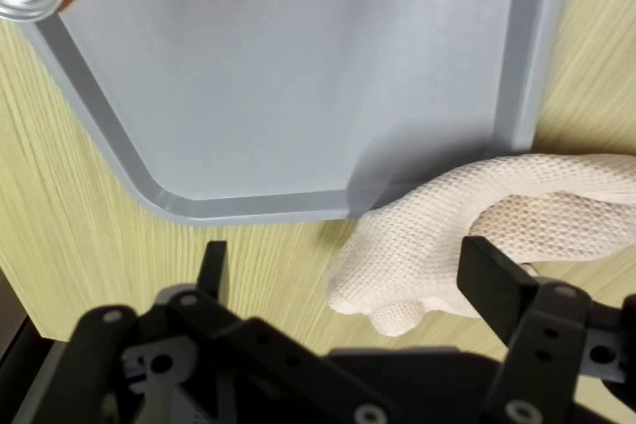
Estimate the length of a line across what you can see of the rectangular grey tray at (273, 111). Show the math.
Actual size ≈ 30.6 cm
Opposite edges: (77, 112), (537, 112)
Apparent size = 537 - 77 = 460 px
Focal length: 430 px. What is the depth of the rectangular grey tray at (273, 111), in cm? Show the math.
Distance = focal length * actual size / apparent size = 430 * 30.6 / 460 = 28.6 cm
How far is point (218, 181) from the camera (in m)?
0.364
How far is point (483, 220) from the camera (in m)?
0.332
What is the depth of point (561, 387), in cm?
7.4
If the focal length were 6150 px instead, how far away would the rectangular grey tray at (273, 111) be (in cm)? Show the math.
Distance = focal length * actual size / apparent size = 6150 * 30.6 / 460 = 409.1 cm
